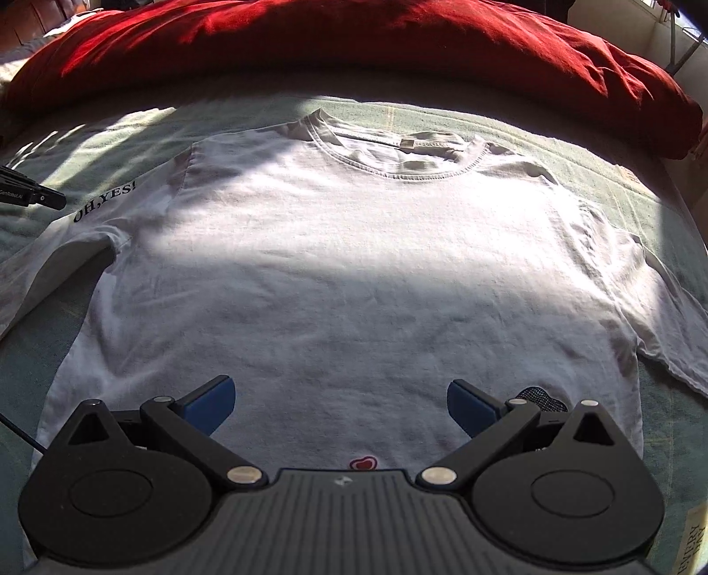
Of the spot at pixel column 267, row 112 and the spot at pixel column 328, row 261, the more distant from the viewpoint is the spot at pixel column 267, row 112.
Along the camera's viewing axis, the spot at pixel column 101, row 87 is 17.4 inches out.
Looking at the spot at pixel column 392, row 204 and the spot at pixel column 519, row 310, the one further back is the spot at pixel column 392, row 204.
The spot at pixel column 150, row 255 sits 9.5 inches from the camera.
